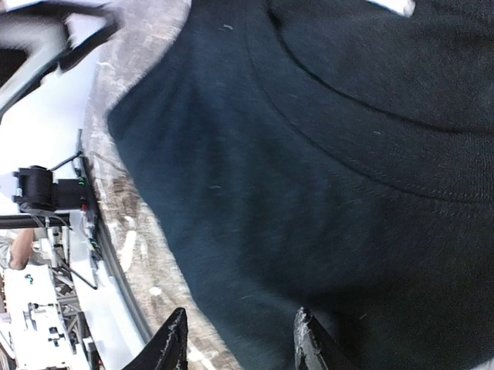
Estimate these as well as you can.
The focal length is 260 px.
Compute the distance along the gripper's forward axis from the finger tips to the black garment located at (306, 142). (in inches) ~1.9 in
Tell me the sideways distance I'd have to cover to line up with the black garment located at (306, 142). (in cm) right by 2.9 cm
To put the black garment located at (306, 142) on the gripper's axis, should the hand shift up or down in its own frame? up
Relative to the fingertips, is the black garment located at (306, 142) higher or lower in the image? higher
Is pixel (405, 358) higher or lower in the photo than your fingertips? lower
